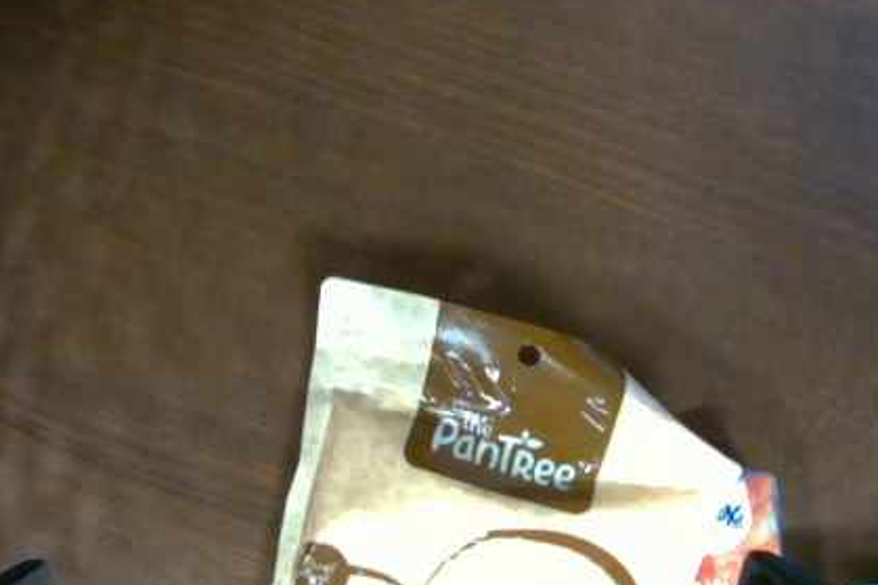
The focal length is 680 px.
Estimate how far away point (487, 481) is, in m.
0.25
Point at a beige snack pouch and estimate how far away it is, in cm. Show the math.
Position in the image: (506, 495)
Endpoints: (287, 503), (689, 584)
Apparent size = √((689 - 287)² + (584 - 503)²) = 410 px
Actual size ≈ 15.1 cm
Distance from the camera = focal length · actual size / apparent size = 680 · 15.1 / 410 = 25.0 cm
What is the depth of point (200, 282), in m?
0.28
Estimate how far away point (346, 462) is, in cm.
25.7
